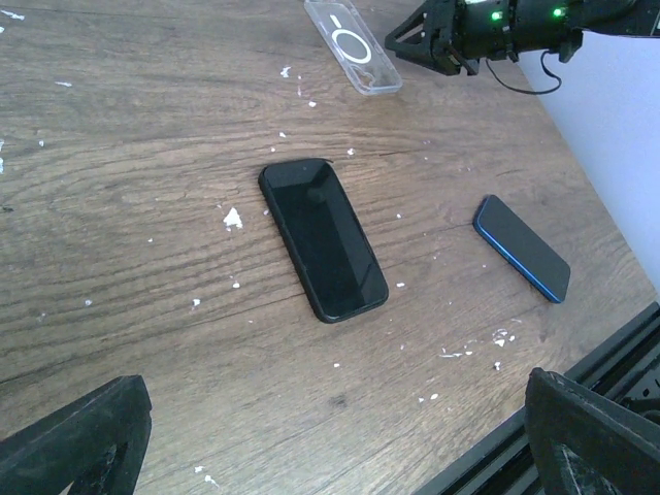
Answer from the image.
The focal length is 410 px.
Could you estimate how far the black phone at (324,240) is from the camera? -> Depth: 35.8 cm.
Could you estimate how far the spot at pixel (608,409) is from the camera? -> Depth: 7.0 cm.
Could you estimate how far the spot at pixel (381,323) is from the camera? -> Depth: 36.1 cm.
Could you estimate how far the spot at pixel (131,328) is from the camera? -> Depth: 26.8 cm.
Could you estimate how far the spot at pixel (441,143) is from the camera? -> Depth: 51.4 cm.
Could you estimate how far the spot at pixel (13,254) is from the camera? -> Depth: 25.4 cm.
